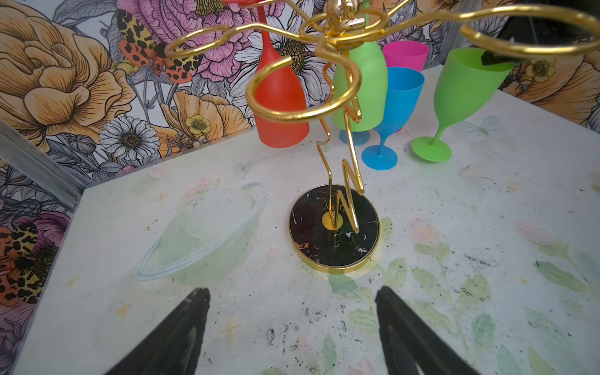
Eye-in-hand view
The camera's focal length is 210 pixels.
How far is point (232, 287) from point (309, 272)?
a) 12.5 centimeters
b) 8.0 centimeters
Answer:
a
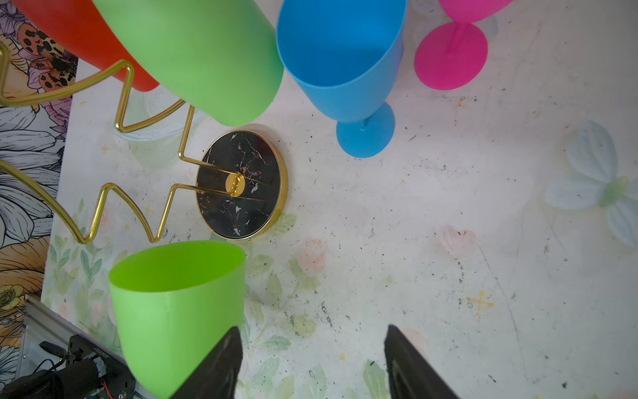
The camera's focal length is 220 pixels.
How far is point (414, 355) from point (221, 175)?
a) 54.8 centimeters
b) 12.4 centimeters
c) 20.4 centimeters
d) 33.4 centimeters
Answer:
d
